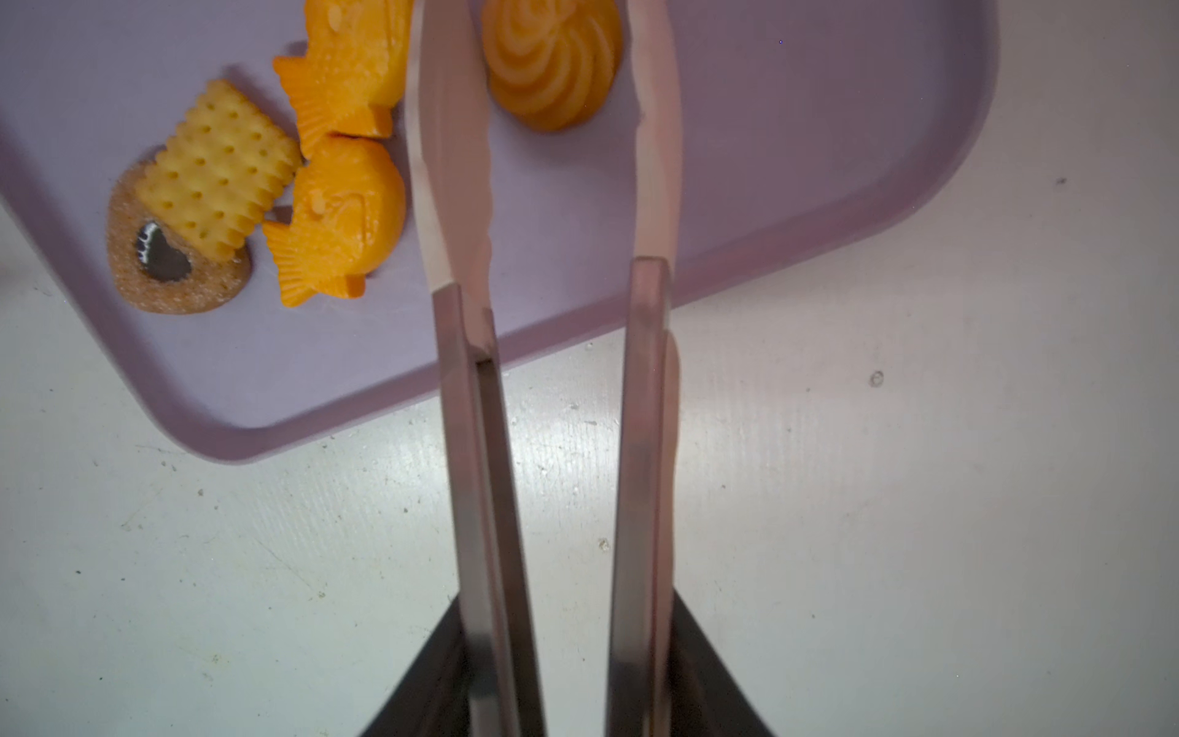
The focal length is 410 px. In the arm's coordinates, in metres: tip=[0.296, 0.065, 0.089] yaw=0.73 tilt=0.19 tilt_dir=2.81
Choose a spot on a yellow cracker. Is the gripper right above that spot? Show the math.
Yellow cracker: at (217, 169)
Spot straight below the gripper: (594, 435)
Error right in the image ≈ -0.133 m
Error up in the image ≈ 0.095 m
Image right, in the arm's axes = (cos(yaw), sin(yaw)) = (cos(0.73), sin(0.73)) = (0.745, 0.667)
Image up, in the arm's axes = (-sin(yaw), cos(yaw)) = (-0.667, 0.745)
Move = error right · image right + error up · image up = -0.133 · (0.745, 0.667) + 0.095 · (-0.667, 0.745) = (-0.162, -0.018) m
New position = tip + move = (0.296, 0.065) + (-0.162, -0.018) = (0.134, 0.047) m
Distance to move = √((-0.162)² + (-0.018)²) = 0.163 m
Lined up (within 0.02 m)? 0.163 ≥ 0.02, so no
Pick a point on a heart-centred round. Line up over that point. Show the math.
Heart-centred round: at (166, 274)
Spot straight below the gripper: (594, 435)
Error right in the image ≈ -0.167 m
Error up in the image ≈ 0.061 m
Image right, in the arm's axes = (cos(yaw), sin(yaw)) = (cos(0.73), sin(0.73)) = (0.745, 0.667)
Image up, in the arm's axes = (-sin(yaw), cos(yaw)) = (-0.667, 0.745)
Move = error right · image right + error up · image up = -0.167 · (0.745, 0.667) + 0.061 · (-0.667, 0.745) = (-0.165, -0.066) m
New position = tip + move = (0.296, 0.065) + (-0.165, -0.066) = (0.131, -0.001) m
Distance to move = √((-0.165)² + (-0.066)²) = 0.178 m
Lined up to begin with (within 0.02 m)? 0.178 ≥ 0.02, so no
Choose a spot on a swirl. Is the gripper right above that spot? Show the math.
Swirl: at (551, 60)
Spot straight below the gripper: (594, 435)
Error right in the image ≈ -0.014 m
Error up in the image ≈ 0.120 m
Image right, in the arm's axes = (cos(yaw), sin(yaw)) = (cos(0.73), sin(0.73)) = (0.745, 0.667)
Image up, in the arm's axes = (-sin(yaw), cos(yaw)) = (-0.667, 0.745)
Move = error right · image right + error up · image up = -0.014 · (0.745, 0.667) + 0.120 · (-0.667, 0.745) = (-0.090, 0.080) m
New position = tip + move = (0.296, 0.065) + (-0.090, 0.080) = (0.206, 0.145) m
Distance to move = √((-0.090)² + 0.080²) = 0.120 m
Lined up (within 0.02 m)? 0.120 ≥ 0.02, so no
